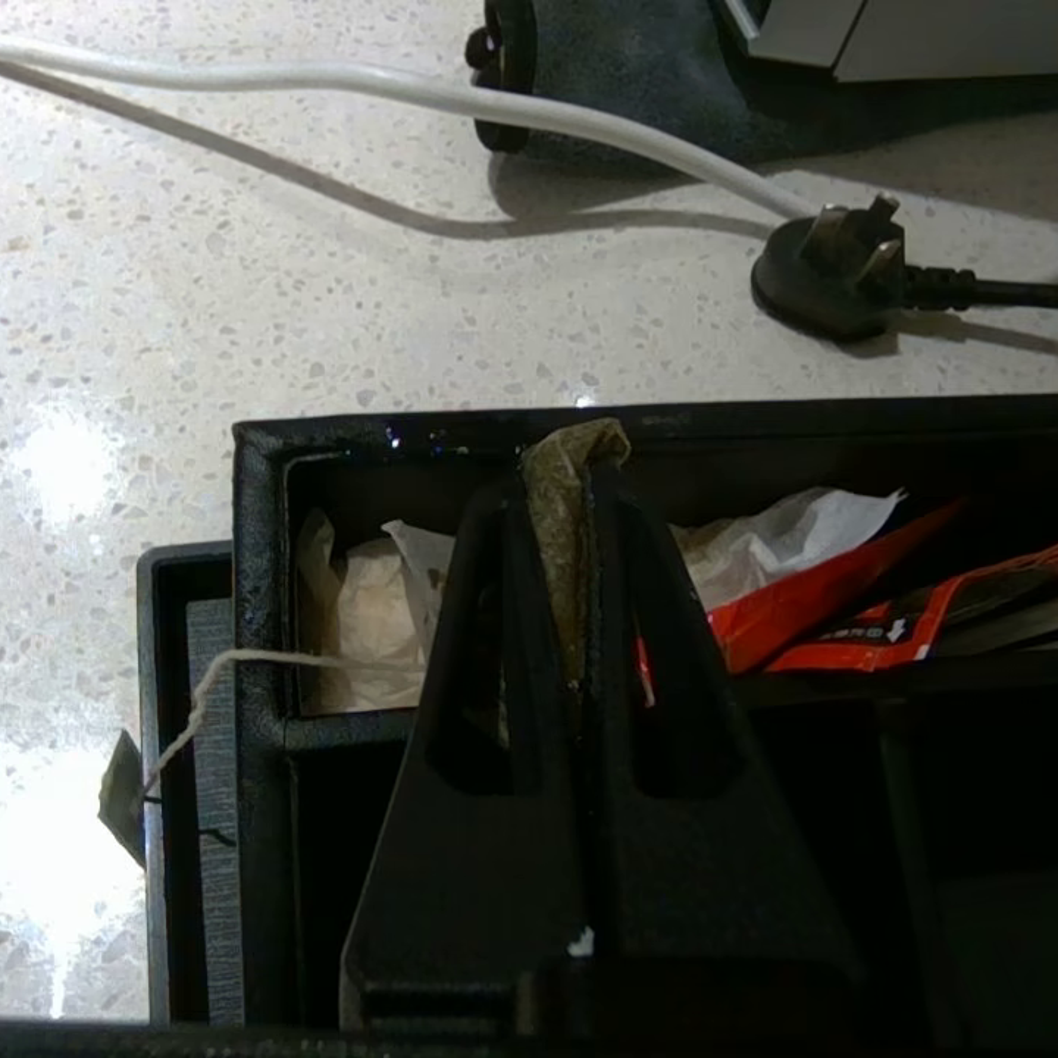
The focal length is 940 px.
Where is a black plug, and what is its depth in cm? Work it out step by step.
Position in the image: (826, 274)
Opposite edges: (752, 291), (904, 260)
Span in pixels = √((904 − 752)² + (291 − 260)²) = 155 px
Physical span ≈ 4.0 cm
Distance from the camera = focal length × physical span / span in pixels = 940 × 4.0 / 155 = 24.3 cm
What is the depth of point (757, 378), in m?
0.26
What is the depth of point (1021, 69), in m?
0.29
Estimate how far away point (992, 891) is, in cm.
18.1
